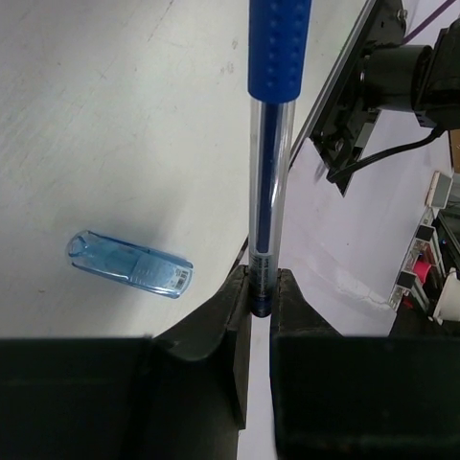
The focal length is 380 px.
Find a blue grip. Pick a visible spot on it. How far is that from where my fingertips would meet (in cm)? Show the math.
Where the fingertips would meet: pixel (264, 276), depth: about 14.9 cm
Blue grip: pixel (278, 21), depth: about 6.8 cm
Forward = object depth - fingertip depth = 6.8 - 14.9 = -8.1 cm
Right of the fingertips: about 0.5 cm
Down from the fingertips: about -5.6 cm
Total distance = sqrt(forward^2 + right^2 + down^2) = sqrt((-8.1)^2 + 0.5^2 + (-5.6)^2) = 9.9 cm
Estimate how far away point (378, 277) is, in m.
0.646
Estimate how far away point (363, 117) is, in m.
0.409
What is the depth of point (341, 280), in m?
0.513
